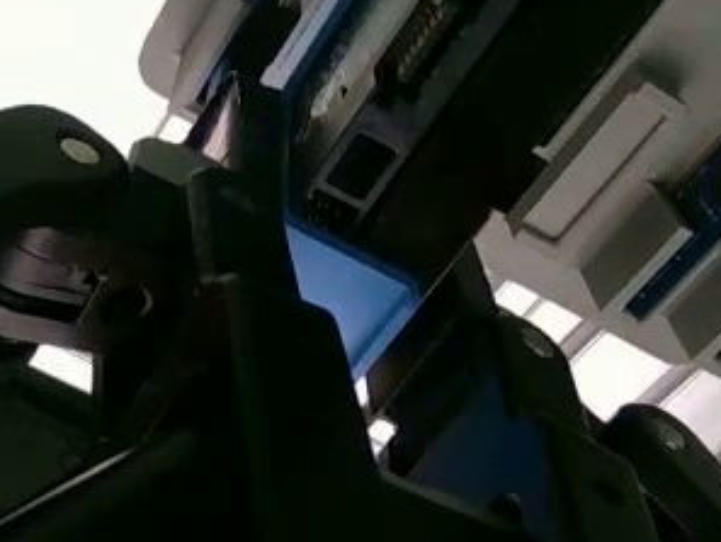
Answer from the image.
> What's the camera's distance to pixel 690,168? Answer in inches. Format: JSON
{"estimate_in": 11.4}
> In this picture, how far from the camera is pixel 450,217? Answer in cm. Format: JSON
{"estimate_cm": 12.9}
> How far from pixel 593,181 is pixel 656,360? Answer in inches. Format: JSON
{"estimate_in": 3.5}
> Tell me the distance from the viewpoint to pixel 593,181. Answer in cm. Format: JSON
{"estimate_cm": 28.1}
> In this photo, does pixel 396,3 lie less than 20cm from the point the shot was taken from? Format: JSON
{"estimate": true}
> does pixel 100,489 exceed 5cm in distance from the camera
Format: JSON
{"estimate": true}
